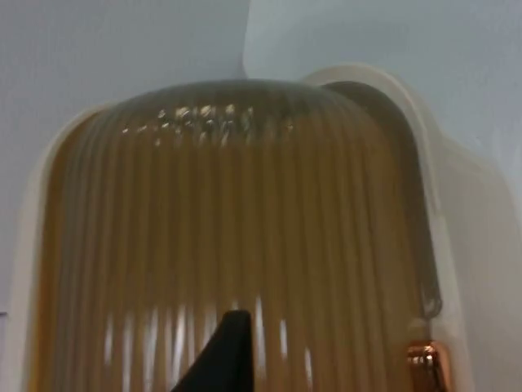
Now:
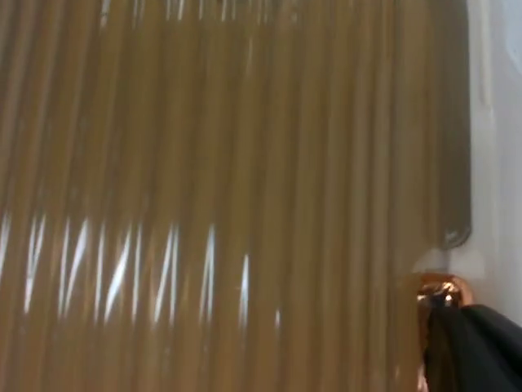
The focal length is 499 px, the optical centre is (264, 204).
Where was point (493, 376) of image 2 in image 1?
on the gripper
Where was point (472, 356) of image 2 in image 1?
on the gripper
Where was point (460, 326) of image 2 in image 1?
on the gripper
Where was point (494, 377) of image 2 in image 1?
on the gripper
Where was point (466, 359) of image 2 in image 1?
on the gripper
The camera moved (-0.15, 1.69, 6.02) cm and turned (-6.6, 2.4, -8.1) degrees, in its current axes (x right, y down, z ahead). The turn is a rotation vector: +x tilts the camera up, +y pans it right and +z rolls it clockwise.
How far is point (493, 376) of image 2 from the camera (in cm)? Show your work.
Match in image 1: it moves with the camera, so can't triangulate
Depth ≈ 8.4 cm
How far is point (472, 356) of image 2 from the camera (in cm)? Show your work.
Match in image 1: it moves with the camera, so can't triangulate
Depth ≈ 9.1 cm
